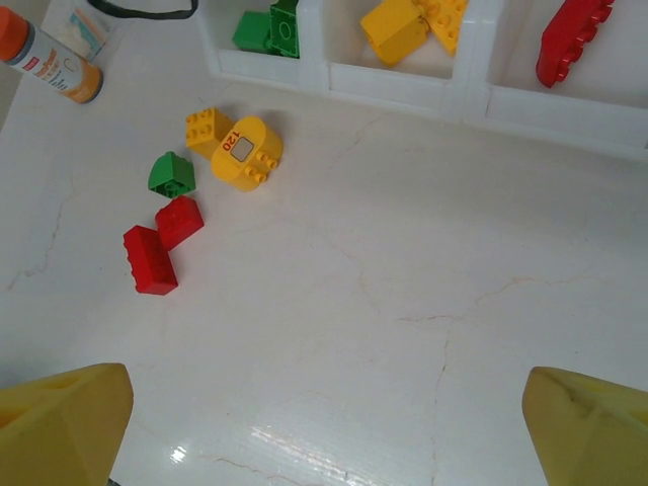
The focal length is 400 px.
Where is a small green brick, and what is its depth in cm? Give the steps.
Pixel: (172, 179)
Opposite edges: (153, 167), (194, 185)
Span in pixels = √((194 - 153)² + (185 - 167)²) = 45 px
Real span ≈ 4.1 cm
Depth = focal length · real span / span in pixels = 400 · 4.1 / 45 = 36.4 cm
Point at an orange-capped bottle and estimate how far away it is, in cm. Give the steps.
Pixel: (27, 50)
Opposite edges: (32, 75), (55, 40)
Span in pixels = √((55 - 32)² + (75 - 40)²) = 42 px
Real span ≈ 4.6 cm
Depth = focal length · real span / span in pixels = 400 · 4.6 / 42 = 43.8 cm
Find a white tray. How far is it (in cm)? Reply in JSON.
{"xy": [487, 88], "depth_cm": 24.6}
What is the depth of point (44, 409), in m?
0.069
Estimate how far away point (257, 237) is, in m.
0.352
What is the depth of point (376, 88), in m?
0.290
